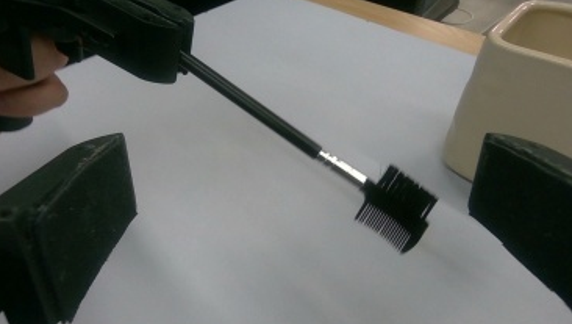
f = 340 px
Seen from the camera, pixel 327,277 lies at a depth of 21.2 centimetres.
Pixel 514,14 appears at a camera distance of 21.5 centimetres.
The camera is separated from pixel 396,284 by 20.8 centimetres.
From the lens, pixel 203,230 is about 23.9 centimetres away.
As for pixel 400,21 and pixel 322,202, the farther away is pixel 400,21.
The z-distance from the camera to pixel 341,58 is 39.2 centimetres.
